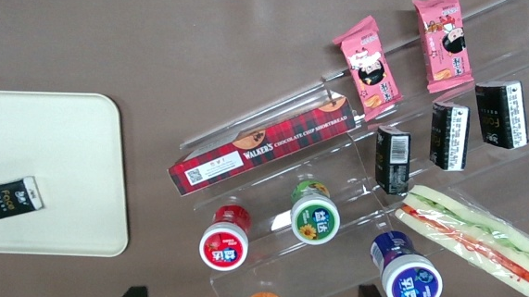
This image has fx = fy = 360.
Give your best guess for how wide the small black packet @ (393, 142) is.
~37 mm
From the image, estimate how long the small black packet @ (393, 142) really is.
~76 mm
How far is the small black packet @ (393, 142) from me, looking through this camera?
~403 mm
